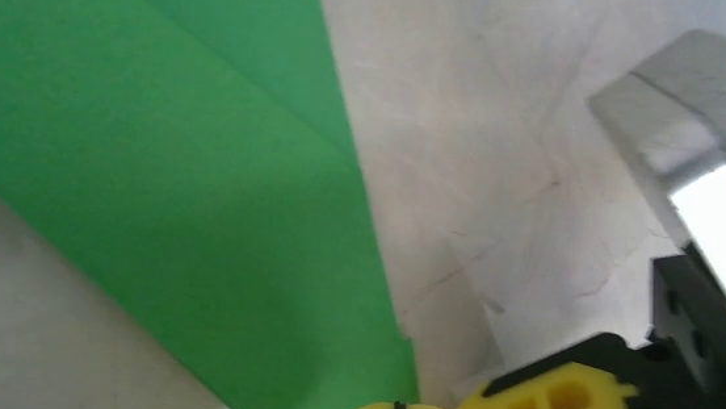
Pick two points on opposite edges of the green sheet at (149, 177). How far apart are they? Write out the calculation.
True size ≈ 6.3 cm
Endpoints: (20, 212), (346, 125)
Apparent size = √((346 − 20)² + (212 − 125)²) = 337 px
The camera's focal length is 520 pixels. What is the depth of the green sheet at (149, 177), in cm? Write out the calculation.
Depth = focal length × true size / apparent size = 520 × 6.3 / 337 = 9.7 cm
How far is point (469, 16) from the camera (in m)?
0.14
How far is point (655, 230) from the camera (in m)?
0.24
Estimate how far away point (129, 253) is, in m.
0.09
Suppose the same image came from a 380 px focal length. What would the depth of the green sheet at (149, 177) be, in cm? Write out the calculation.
Depth = focal length × true size / apparent size = 380 × 6.3 / 337 = 7.1 cm
